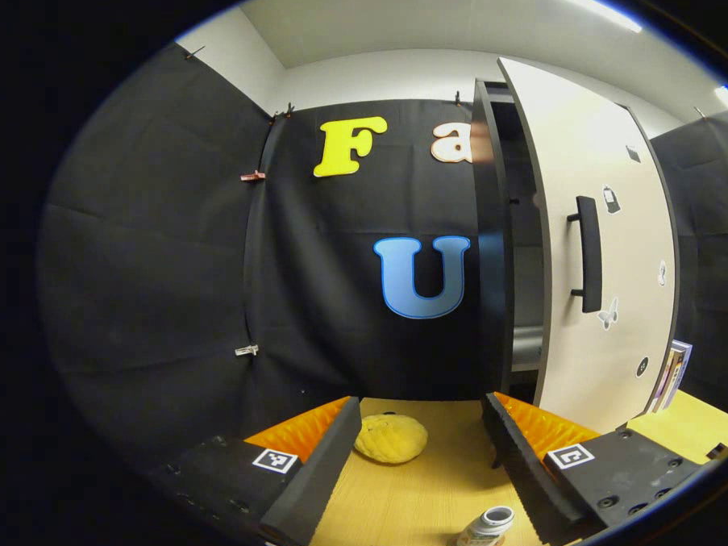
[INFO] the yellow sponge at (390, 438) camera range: 48.4 cm
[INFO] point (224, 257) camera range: 82.5 cm
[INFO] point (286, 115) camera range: 96.1 cm
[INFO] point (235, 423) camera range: 71.5 cm
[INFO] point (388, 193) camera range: 89.5 cm
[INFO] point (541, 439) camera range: 6.7 cm
